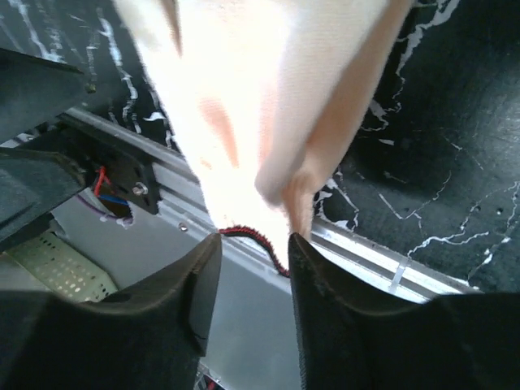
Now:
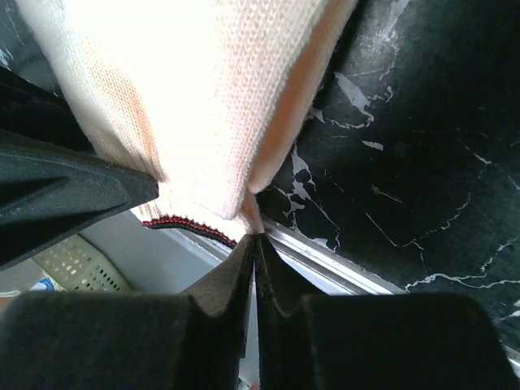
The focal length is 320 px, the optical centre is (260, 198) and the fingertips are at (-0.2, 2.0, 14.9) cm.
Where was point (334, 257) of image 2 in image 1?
[351, 237]
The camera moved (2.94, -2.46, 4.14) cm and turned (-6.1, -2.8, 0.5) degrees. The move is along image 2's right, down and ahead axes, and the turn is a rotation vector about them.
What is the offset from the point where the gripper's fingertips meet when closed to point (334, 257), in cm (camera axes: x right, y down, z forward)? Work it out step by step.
Match in image 1: (351, 237)
Lens distortion: small
With the camera's turn undone = (351, 237) rotated by (6.1, 2.8, -0.5) degrees = (368, 202)
Parallax in y = 202 - 257 = -55 px
Pixels from centre = 202 - 198 = 4 px
Depth = (focal length * move down - pixels from centre * move ahead) / parallax = (320 * (-2.46) - 4 * 4.14) / (-55) = (-787.2 - 16.56) / (-55) = -803.76 / (-55) = 14.6 cm
Right of the camera = (x - centre x) * depth / focal length = (334 - 260) * 14.6 / 320 = 3.4 cm
Down from the camera = (y - centre y) * depth / focal length = (257 - 198) * 14.6 / 320 = 2.7 cm
From the fingertips = (right, down, depth) - fingertips = (3.4, 2.7, 14.6) - (-0.2, 2.0, 14.9) = (3.6, 0.7, -0.3) cm
Is that point where the fingertips would close? maybe
